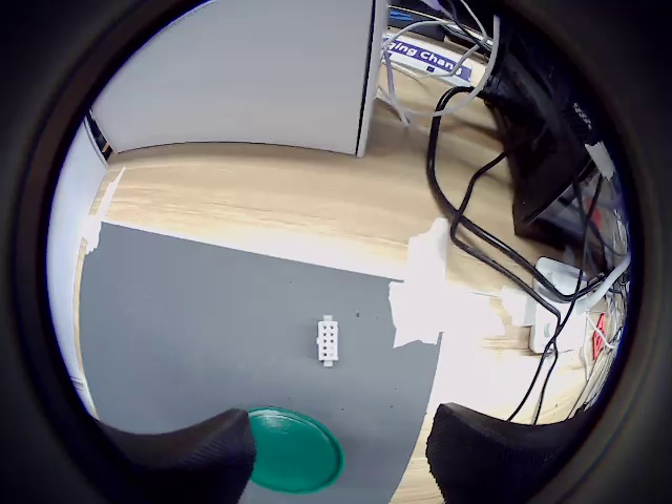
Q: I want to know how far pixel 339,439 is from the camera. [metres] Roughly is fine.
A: 0.16 m
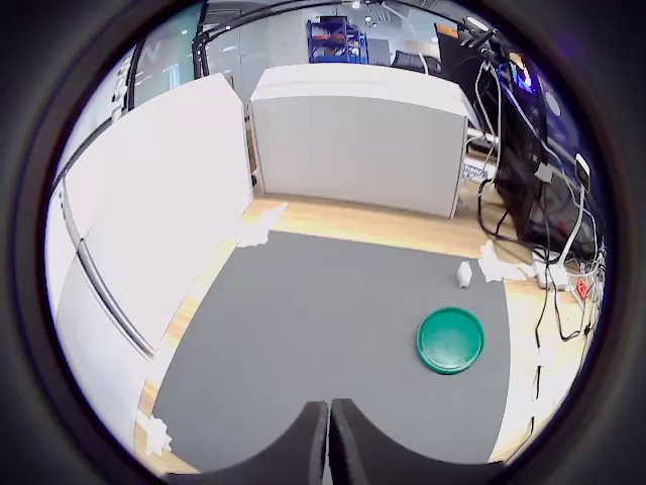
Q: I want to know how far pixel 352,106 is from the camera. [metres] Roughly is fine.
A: 0.36 m
